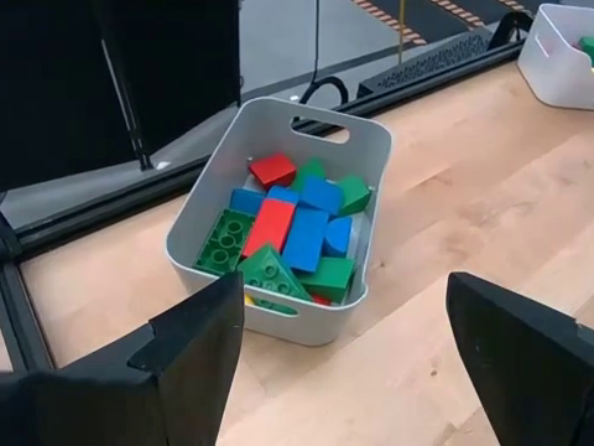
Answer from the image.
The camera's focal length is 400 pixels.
closer one? point (x=526, y=71) / point (x=567, y=405)
Reply in plain English. -> It looks like point (x=567, y=405) is nearer.
which is nearer, point (x=218, y=169) or point (x=214, y=62)
Reply in plain English. -> Point (x=218, y=169) is nearer the lens.
For point (x=17, y=326) and point (x=115, y=45), which is farther from the camera? Reply in plain English. -> My answer is point (x=115, y=45).
What is the distance between the camera and point (x=389, y=252)? Reply in plain English. -> Around 37.5 cm.
Not the pixel distance, the real one: how far is point (x=115, y=45) from point (x=526, y=71)? Reply in plain English. -> Close to 114.9 cm.
Estimate how far point (x=389, y=252) lies from point (x=17, y=326) in the physical scene. Reply in plain English. -> My estimate is 30.4 cm.
